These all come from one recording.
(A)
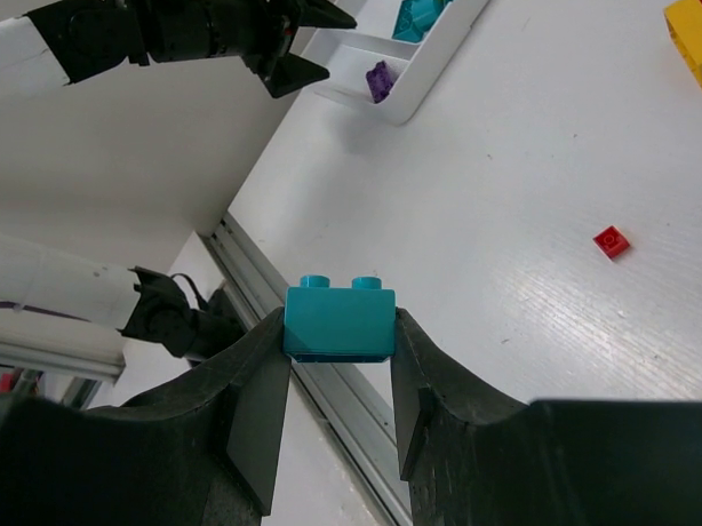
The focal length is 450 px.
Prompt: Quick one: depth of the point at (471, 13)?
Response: 19.3 inches

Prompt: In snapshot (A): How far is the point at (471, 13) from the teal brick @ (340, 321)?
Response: 19.1 inches

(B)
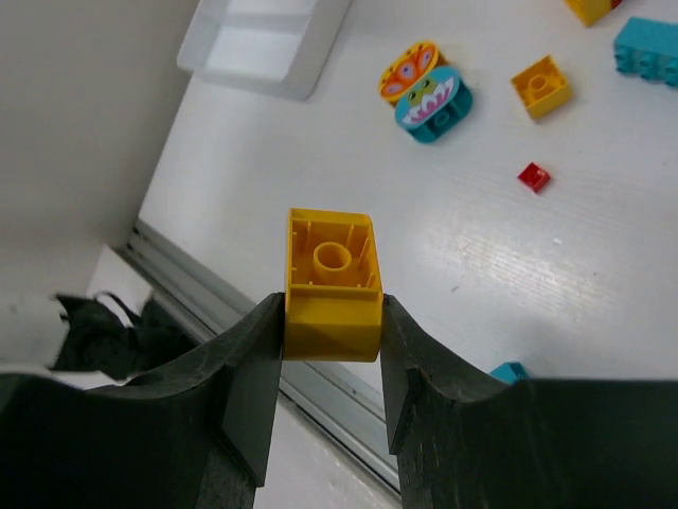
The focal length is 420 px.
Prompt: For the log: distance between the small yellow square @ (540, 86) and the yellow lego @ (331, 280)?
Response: 10.3 inches

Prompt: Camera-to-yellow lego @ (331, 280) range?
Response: 5.8 inches

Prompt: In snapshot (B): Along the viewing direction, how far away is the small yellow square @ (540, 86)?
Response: 12.3 inches

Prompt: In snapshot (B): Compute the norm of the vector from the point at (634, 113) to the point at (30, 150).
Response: 28.9 inches

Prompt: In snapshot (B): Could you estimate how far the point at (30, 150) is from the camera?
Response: 23.5 inches

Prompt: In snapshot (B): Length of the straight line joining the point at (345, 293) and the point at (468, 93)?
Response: 11.2 inches

